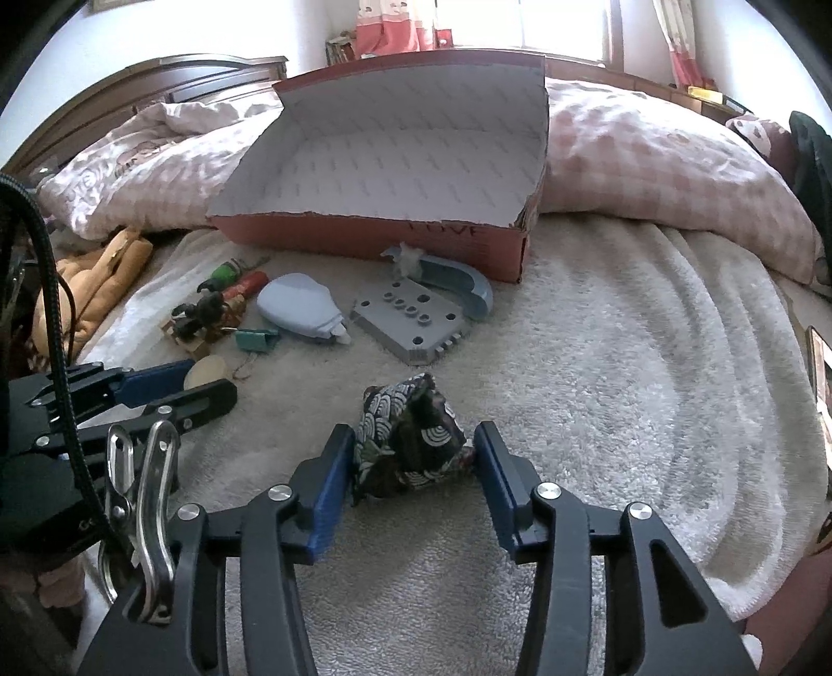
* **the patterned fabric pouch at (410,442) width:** 3.5 centimetres
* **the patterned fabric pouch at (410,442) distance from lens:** 9.7 centimetres
